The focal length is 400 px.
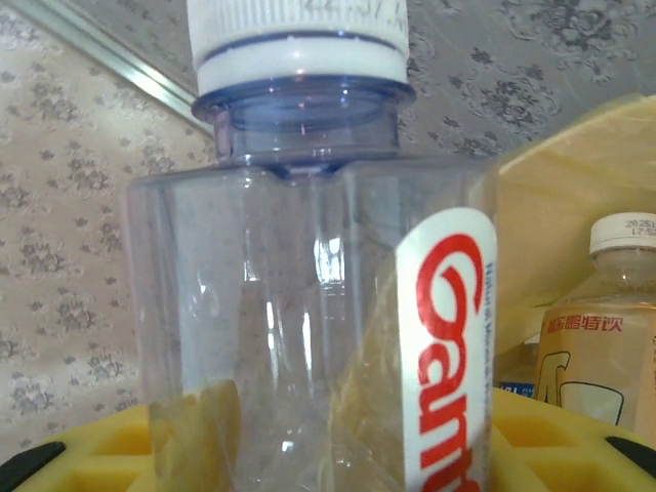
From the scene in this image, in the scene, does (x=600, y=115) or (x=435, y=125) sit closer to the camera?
(x=600, y=115)

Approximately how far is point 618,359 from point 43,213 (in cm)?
56.6

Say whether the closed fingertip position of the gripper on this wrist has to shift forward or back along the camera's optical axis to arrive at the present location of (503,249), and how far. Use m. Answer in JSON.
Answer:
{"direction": "forward", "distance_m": 0.095}

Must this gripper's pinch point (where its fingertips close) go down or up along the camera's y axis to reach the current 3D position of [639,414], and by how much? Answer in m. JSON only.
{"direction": "down", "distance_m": 0.019}

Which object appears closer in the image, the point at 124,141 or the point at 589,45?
the point at 589,45

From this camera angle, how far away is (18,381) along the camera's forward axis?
1.630 ft

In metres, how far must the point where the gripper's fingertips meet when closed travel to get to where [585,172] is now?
0.138

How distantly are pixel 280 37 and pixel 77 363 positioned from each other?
60.8cm

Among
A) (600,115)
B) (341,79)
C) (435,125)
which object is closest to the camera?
(341,79)

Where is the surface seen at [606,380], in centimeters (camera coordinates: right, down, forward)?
(9.6, 4.7, 13.7)

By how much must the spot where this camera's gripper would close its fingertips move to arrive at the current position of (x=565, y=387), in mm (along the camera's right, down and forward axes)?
(87, 17, 55)

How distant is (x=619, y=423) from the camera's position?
0.130 meters

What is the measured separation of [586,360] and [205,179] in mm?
150

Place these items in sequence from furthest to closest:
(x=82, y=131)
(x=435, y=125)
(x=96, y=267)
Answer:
1. (x=96, y=267)
2. (x=82, y=131)
3. (x=435, y=125)

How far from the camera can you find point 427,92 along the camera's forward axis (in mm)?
295

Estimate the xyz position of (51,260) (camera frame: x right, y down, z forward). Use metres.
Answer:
(-0.345, 0.018, 0.492)

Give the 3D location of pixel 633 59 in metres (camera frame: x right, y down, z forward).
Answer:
(0.148, -0.091, 0.192)

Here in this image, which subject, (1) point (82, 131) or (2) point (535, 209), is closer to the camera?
(2) point (535, 209)

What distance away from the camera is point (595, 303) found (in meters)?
0.152

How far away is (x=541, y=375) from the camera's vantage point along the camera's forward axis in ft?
0.539

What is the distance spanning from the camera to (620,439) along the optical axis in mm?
61

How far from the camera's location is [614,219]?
172 millimetres

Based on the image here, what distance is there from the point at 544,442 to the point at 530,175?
0.123 meters

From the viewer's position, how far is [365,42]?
0.207 feet

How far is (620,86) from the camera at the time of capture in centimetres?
21.0

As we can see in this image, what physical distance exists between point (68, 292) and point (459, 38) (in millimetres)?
529

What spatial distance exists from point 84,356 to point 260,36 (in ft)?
1.975
